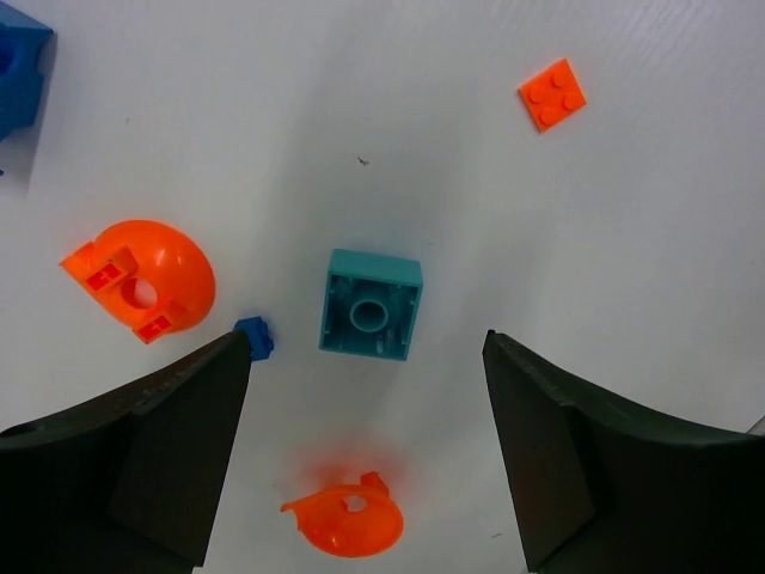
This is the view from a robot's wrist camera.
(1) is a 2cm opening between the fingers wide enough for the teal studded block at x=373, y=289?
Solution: no
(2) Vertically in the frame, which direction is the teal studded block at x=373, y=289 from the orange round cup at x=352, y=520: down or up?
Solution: up
